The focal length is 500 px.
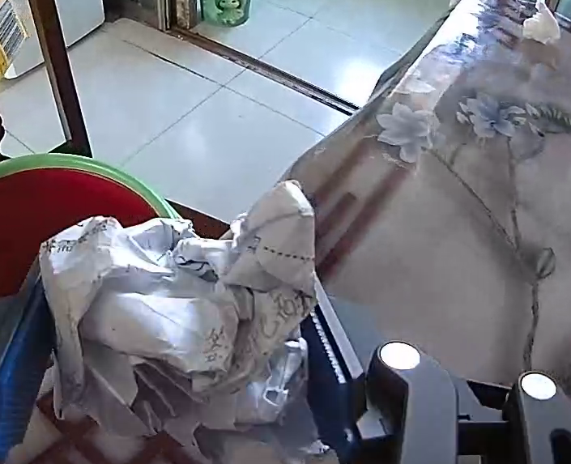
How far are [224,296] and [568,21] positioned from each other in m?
0.684

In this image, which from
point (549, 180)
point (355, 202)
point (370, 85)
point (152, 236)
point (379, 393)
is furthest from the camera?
point (370, 85)

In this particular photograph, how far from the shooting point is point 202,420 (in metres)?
0.103

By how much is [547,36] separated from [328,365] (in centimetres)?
57.3

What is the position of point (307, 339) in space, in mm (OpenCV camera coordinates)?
(5, 22, 102)

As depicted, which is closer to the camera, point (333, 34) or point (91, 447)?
point (91, 447)

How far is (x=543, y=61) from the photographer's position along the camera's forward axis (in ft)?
1.599

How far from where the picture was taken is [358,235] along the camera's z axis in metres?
0.322

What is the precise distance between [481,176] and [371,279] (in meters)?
0.139

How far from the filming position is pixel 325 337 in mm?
95

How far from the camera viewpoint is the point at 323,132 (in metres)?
1.487

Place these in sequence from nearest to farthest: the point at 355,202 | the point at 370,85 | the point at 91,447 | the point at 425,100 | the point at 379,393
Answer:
the point at 379,393, the point at 91,447, the point at 355,202, the point at 425,100, the point at 370,85

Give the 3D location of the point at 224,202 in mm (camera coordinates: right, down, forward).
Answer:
(-158, -76, 1291)

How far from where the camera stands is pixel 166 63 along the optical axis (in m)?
1.618

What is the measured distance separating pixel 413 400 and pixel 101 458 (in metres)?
0.199

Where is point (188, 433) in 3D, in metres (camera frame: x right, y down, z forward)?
(-0.020, 0.047, 0.107)

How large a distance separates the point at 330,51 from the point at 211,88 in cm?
50.0

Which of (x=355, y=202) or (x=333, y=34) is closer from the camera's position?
(x=355, y=202)

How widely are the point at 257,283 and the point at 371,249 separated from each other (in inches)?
8.88

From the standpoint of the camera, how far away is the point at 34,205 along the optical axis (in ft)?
1.462

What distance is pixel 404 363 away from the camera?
3.26 inches

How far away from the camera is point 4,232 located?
0.446 meters

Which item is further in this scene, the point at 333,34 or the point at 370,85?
the point at 333,34
